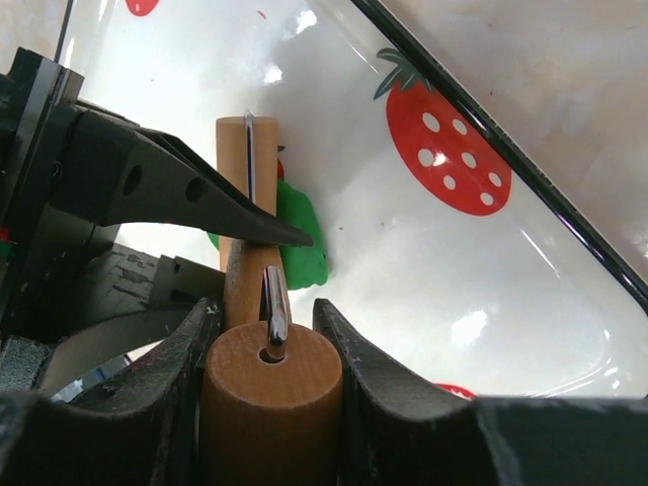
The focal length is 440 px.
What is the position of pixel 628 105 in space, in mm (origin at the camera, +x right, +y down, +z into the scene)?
(103, -47, 158)

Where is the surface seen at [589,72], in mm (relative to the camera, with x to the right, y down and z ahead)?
(92, -59, 160)

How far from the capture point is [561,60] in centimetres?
16.3

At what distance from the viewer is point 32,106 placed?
91mm

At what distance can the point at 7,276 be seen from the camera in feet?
0.32

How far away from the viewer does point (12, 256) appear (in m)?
0.10

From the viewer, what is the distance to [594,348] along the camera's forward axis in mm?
189

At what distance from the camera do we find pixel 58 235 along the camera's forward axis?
0.372ft

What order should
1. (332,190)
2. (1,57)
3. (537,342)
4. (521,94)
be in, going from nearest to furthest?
(521,94), (537,342), (332,190), (1,57)

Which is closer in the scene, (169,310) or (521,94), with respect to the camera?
(169,310)

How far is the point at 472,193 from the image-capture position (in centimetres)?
19.3

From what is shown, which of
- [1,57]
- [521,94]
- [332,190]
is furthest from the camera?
[1,57]

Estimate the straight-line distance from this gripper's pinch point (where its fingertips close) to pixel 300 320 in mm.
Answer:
122

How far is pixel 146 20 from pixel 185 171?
181 mm

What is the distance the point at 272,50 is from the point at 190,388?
7.41 inches

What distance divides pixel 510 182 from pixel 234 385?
0.491ft

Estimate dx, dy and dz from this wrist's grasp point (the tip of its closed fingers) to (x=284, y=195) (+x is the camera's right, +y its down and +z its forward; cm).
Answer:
(-0.4, -4.6, 8.1)

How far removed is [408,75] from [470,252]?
0.08 m

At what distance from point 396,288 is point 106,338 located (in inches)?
5.63

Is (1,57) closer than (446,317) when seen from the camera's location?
No

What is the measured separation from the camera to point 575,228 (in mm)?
178

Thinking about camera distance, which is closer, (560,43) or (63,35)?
(560,43)

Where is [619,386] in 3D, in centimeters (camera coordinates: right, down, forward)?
(12.1, 5.9, 19.0)

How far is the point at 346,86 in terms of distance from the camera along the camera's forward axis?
0.20 m

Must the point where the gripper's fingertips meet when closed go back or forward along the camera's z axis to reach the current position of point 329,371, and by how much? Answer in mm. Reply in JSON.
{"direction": "back", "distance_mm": 61}

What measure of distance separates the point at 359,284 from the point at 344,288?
10 mm

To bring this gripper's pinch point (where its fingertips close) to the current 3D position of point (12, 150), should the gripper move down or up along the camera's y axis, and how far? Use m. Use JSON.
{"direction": "up", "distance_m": 0.042}
